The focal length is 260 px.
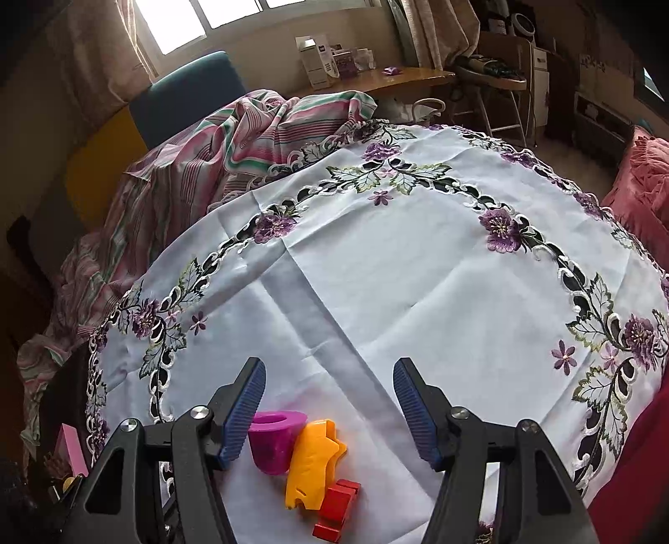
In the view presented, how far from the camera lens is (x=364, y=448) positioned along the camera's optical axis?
6.21 inches

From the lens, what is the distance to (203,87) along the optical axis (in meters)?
0.564

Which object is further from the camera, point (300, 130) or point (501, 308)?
point (300, 130)

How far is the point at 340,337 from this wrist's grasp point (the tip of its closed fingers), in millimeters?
86

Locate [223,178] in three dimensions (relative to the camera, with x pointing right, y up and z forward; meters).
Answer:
(-0.197, 0.214, 0.421)

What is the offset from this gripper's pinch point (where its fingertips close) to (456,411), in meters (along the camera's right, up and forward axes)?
(0.043, -0.005, -0.055)

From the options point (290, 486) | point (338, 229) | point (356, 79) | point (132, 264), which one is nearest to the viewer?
point (290, 486)

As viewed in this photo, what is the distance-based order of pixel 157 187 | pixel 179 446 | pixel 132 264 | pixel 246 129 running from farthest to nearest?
pixel 132 264 → pixel 157 187 → pixel 246 129 → pixel 179 446

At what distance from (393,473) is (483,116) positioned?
1601 millimetres

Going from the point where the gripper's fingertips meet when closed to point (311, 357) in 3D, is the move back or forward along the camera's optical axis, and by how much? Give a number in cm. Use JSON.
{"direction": "forward", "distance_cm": 8.3}

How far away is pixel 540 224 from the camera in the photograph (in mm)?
212

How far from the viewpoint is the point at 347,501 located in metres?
0.115

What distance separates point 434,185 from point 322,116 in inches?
9.83

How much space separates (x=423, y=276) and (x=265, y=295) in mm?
160

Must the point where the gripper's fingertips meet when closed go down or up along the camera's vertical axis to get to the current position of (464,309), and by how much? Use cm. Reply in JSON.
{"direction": "up", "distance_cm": 2.2}

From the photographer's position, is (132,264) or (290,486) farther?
(132,264)

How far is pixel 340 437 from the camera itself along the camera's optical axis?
0.551 ft

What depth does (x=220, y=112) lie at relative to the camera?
0.467 metres

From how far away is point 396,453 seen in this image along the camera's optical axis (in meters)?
0.149

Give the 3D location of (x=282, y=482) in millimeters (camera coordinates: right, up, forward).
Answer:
(-35, -146, 156)

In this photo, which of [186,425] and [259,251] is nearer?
[186,425]

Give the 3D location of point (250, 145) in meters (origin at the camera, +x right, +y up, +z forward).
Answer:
(-0.140, 0.261, 0.391)

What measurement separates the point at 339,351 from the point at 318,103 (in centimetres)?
44.2

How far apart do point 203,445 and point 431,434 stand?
0.234 ft

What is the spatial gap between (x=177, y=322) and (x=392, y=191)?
0.319 metres

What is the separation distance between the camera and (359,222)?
0.934ft

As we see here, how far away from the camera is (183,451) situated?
0.054 metres
